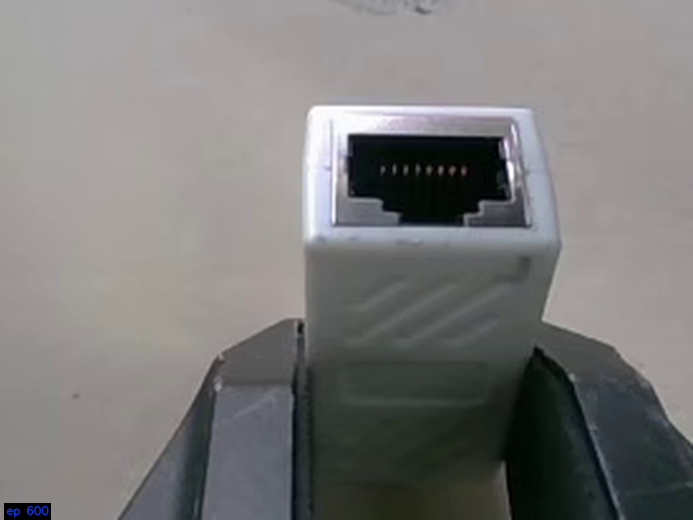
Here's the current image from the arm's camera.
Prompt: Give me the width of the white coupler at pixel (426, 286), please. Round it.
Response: Approx. 2 cm

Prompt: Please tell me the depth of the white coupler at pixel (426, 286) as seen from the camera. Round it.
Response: Approx. 8 cm

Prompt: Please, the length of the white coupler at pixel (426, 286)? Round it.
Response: Approx. 4 cm

